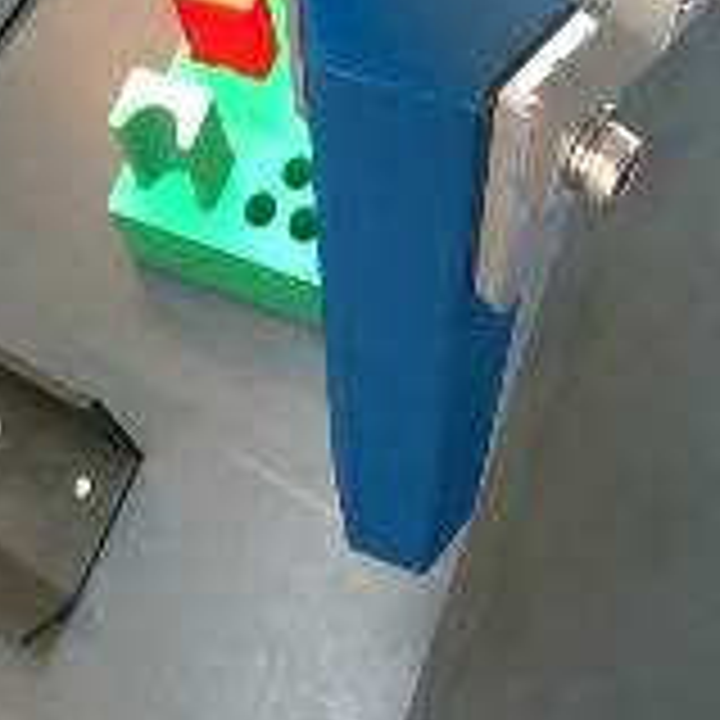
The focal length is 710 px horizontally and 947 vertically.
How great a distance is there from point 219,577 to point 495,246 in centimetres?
35.6

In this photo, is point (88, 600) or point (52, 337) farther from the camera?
point (52, 337)

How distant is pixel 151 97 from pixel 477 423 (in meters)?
0.329

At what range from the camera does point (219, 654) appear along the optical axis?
426 millimetres

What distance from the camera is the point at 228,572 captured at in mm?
441

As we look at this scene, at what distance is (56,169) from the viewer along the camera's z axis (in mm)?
559

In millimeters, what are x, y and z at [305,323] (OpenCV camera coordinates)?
(-37, -19, 489)

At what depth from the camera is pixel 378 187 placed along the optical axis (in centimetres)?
12.6

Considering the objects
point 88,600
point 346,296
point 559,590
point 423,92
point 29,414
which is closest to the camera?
point 423,92

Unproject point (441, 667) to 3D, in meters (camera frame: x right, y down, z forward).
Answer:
(0.044, 0.125, 0.389)

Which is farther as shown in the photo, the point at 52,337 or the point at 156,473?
the point at 52,337

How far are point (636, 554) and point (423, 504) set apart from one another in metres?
0.171

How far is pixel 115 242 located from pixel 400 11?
45.1 cm

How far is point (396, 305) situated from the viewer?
14.4cm

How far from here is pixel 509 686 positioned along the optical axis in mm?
345

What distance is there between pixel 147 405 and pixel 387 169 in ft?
1.289

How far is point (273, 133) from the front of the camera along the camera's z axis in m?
0.482

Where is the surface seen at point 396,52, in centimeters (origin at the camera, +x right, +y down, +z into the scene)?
(0.6, -3.8, 11.5)

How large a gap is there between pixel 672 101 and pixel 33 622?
45.6cm

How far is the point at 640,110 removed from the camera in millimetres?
466

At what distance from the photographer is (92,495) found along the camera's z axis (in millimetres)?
460

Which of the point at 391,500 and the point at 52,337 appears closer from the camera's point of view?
the point at 391,500

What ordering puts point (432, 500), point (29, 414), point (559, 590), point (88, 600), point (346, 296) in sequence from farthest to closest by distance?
point (29, 414), point (88, 600), point (559, 590), point (432, 500), point (346, 296)
